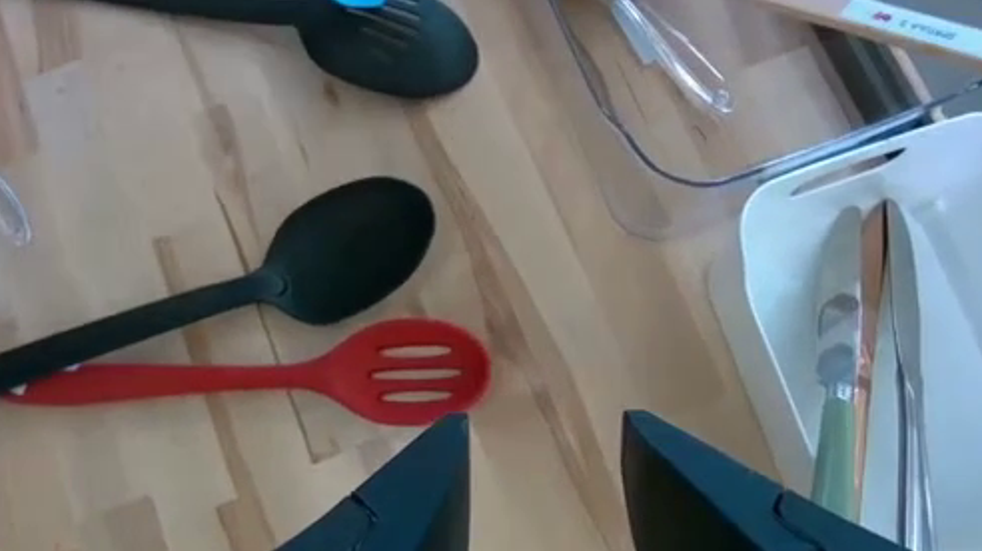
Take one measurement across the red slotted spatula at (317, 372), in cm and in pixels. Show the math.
Real span ≈ 22.8 cm
Edges: (62, 372), (490, 372)
Apparent span = 490 - 62 = 428 px
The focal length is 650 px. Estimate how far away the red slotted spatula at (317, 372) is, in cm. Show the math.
Distance from the camera = focal length × real span / apparent span = 650 × 22.8 / 428 = 34.6 cm
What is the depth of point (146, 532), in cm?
34.3
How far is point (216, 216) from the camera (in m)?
0.37
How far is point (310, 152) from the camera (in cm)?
37.6
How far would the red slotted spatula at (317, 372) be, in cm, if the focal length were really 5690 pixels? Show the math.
Distance from the camera = focal length × real span / apparent span = 5690 × 22.8 / 428 = 303.1 cm
